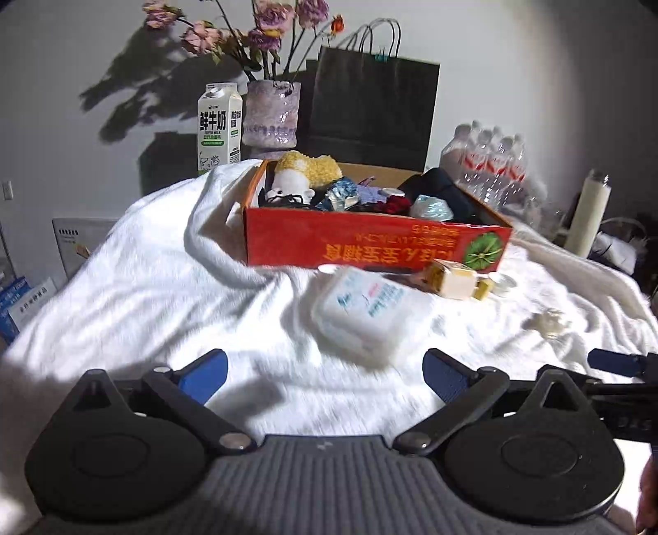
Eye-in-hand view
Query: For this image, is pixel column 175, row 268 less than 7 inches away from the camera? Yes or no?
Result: No
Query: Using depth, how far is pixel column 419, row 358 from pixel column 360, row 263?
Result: The distance is about 5.6 inches.
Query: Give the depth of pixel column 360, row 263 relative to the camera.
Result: 13.3 inches, roughly.
